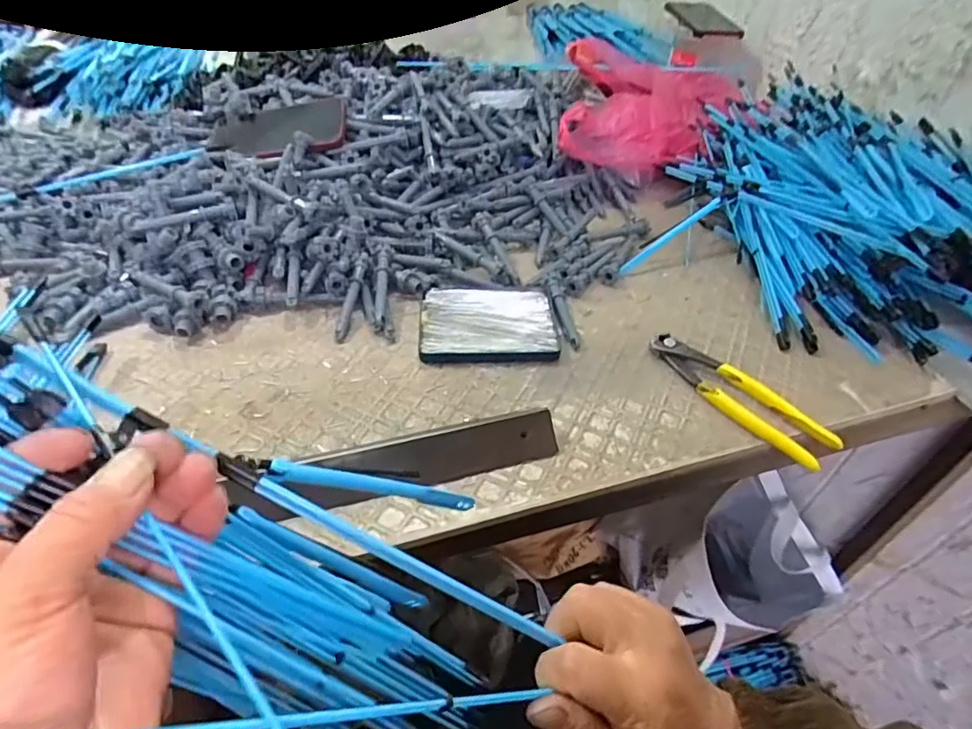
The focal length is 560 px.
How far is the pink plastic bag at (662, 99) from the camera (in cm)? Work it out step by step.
Opposite edges: (566, 52), (743, 101)
Physical size across the line of sight ~ 25.3 cm
Size in pixels = sqrt((743 - 566)**2 + (101 - 52)**2) = 184 px
Depth = focal length * physical size / size in pixels = 560 * 25.3 / 184 = 77.0 cm
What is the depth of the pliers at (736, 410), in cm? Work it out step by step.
Opposite edges: (659, 334), (835, 451)
Physical size across the line of sight ~ 17.7 cm
Size in pixels = sqrt((835 - 659)**2 + (451 - 334)**2) = 211 px
Depth = focal length * physical size / size in pixels = 560 * 17.7 / 211 = 47.0 cm
